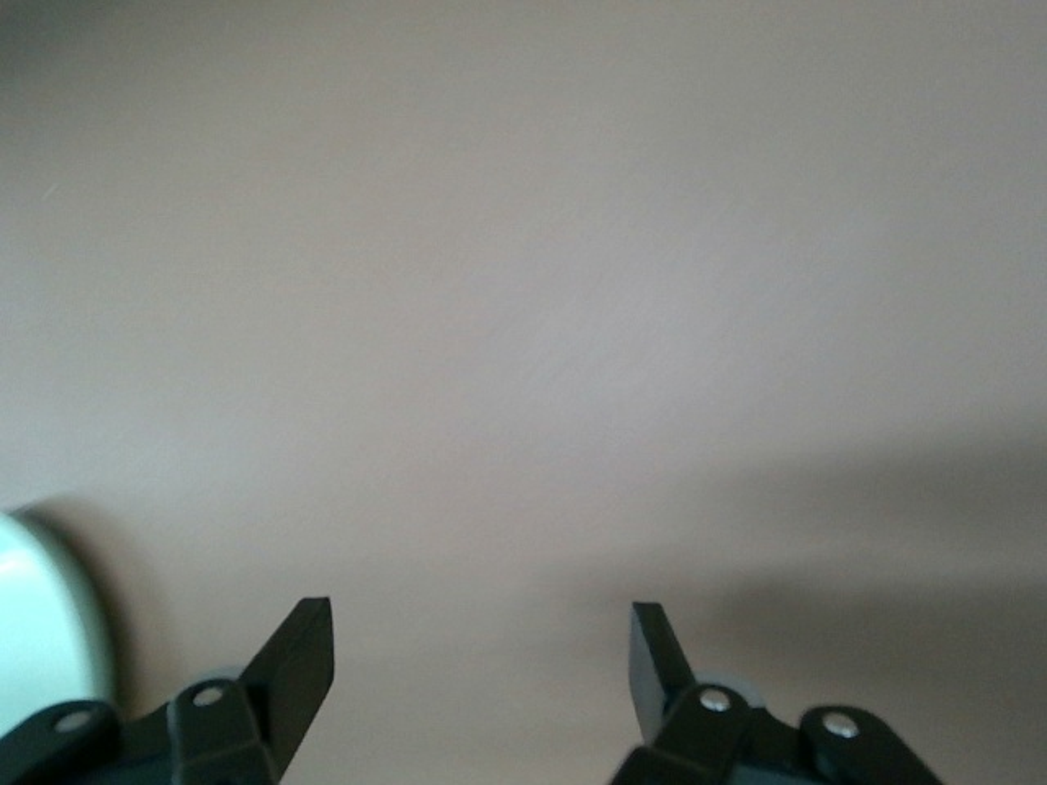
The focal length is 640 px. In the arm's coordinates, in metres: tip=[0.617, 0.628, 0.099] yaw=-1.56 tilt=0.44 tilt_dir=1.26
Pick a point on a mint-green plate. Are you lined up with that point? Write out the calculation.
Mint-green plate: at (56, 653)
Where the gripper would land: (604, 543)
Offset right in the image ≈ -0.333 m
Offset up in the image ≈ -0.084 m
Image right, in the arm's axes = (cos(yaw), sin(yaw)) = (cos(-1.56), sin(-1.56)) = (0.011, -1.000)
Image up, in the arm's axes = (-sin(yaw), cos(yaw)) = (1.000, 0.011)
Move = offset right × image right + offset up × image up = -0.333 × (0.011, -1.000) + (-0.084) × (1.000, 0.011) = (-0.088, 0.332) m
Target = tip + move = (0.617, 0.628) + (-0.088, 0.332) = (0.529, 0.960) m
Length of the move = √((-0.088)² + 0.332²) = 0.343 m
Lined up (within 0.02 m)? 0.343 ≥ 0.02, so no
